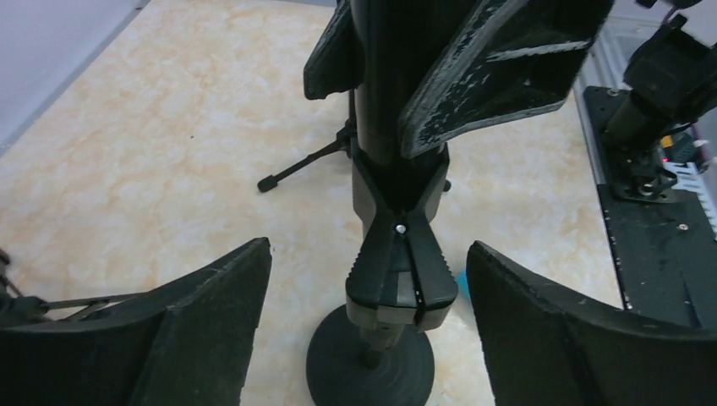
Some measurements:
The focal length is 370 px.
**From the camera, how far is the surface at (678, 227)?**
40.2 centimeters

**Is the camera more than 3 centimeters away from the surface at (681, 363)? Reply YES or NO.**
YES

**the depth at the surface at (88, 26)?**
55.8 centimeters

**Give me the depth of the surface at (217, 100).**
49.5 centimeters

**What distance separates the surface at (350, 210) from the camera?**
40.6 centimeters

